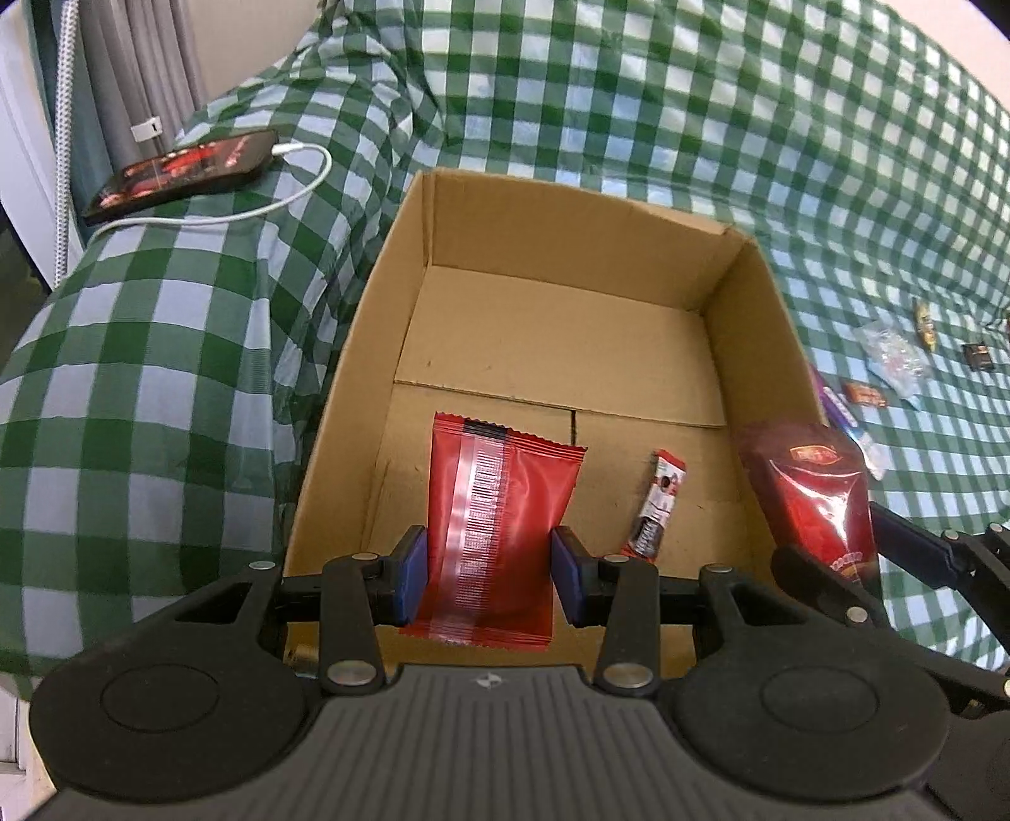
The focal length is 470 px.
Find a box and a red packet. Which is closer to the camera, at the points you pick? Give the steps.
Box: at (745, 296), depth: about 34.0 cm
Red packet: at (498, 505), depth: about 15.3 cm
Compare the depths: 15.3 < 34.0
Answer: red packet
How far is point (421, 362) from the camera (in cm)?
35.2
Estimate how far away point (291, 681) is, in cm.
5.5
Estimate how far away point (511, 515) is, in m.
0.153
